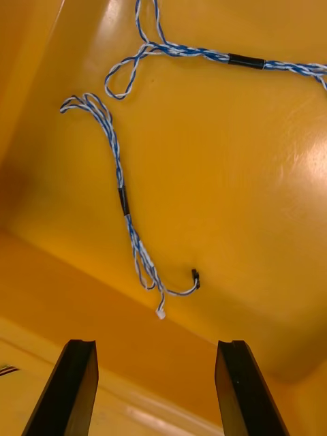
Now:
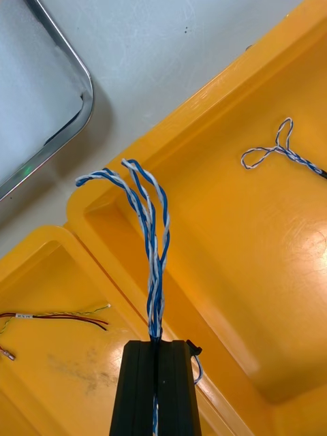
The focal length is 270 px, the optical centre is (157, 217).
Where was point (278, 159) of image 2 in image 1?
[159, 63]
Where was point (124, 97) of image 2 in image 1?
out of view
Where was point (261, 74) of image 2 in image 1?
out of view
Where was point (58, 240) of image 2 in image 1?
out of view
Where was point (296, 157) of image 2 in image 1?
[180, 49]
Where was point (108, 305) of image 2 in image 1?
hidden
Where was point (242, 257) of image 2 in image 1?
[175, 224]
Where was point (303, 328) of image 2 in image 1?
[294, 284]
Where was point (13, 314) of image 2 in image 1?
out of view
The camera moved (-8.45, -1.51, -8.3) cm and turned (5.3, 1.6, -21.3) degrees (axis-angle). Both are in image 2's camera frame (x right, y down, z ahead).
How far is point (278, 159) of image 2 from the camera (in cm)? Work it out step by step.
In image 1: (159, 63)
Lens distortion: small
Corrected for the turn = (159, 63) rotated by (-5.3, -1.6, 21.3) degrees = (200, 104)
Disparity in x = 200 − 278 = -78 px
Pixels from centre = 200 − 157 = 43 px
Depth = (focal length × move right − pixels from centre × move ahead) / disparity = (270 × (-8.45) − 43 × (-8.3)) / (-78) = (-2281.5 − (-356.9)) / (-78) = -1924.6 / (-78) = 24.7 cm
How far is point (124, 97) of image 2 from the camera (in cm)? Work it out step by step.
In image 1: out of view, so can't triangulate
Depth ≈ 25.9 cm
